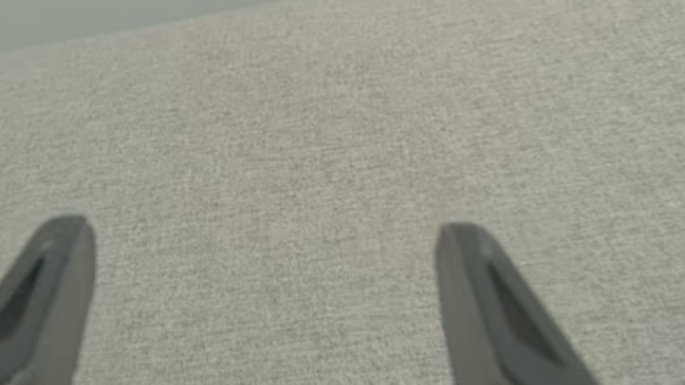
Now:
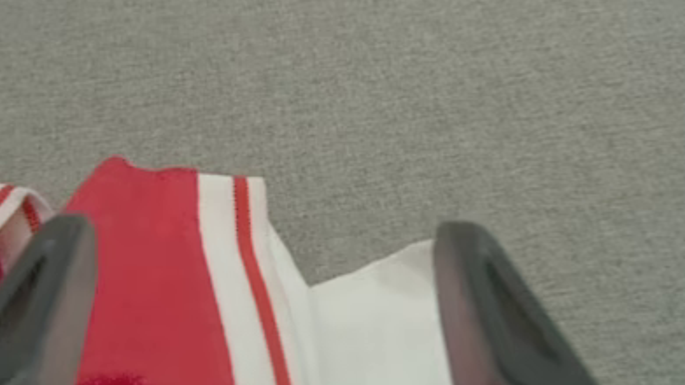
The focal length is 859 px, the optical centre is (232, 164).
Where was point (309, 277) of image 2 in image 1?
hidden
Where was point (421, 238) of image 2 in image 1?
[639, 285]
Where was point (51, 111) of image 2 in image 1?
[285, 172]
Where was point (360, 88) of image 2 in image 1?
[565, 154]
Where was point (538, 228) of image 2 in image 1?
out of view
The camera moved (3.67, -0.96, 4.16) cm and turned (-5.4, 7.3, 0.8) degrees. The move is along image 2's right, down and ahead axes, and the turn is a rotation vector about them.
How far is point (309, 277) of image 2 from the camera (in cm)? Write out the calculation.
In image 1: hidden, so can't triangulate
Depth ~ 21.6 cm
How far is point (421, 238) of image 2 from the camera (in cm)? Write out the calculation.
In image 1: (639, 285)
Lens distortion: small
Corrected for the turn = (639, 285) rotated by (5.4, -7.3, -0.8) degrees = (510, 195)
Disparity in x = 510 - 421 = 89 px
Pixels from centre = 510 - 232 = 278 px
Depth = (focal length * move right - pixels from centre * move ahead) / disparity = (859 * 3.67 - 278 * 4.16) / 89 = (3152.53 - 1156.48) / 89 = 1996.05 / 89 = 22.4 cm
